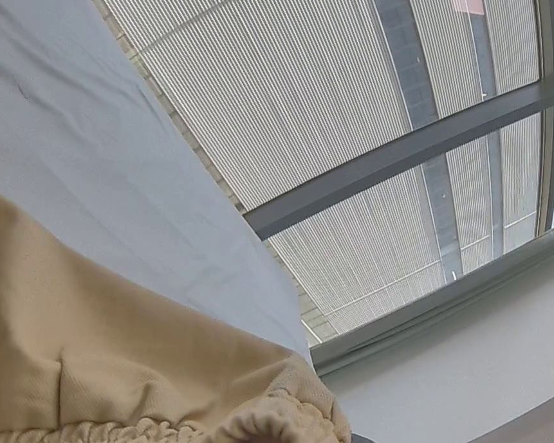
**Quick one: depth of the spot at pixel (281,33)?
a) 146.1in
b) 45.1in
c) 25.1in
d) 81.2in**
b

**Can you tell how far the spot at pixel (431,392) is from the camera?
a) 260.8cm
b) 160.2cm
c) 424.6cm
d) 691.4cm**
b

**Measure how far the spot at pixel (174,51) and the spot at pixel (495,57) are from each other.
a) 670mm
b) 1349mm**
b

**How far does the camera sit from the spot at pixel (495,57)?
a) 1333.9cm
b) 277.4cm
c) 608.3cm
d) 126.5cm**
d

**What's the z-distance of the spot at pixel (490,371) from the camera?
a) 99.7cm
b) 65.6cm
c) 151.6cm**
c

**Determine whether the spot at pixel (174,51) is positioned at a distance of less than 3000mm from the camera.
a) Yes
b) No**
a

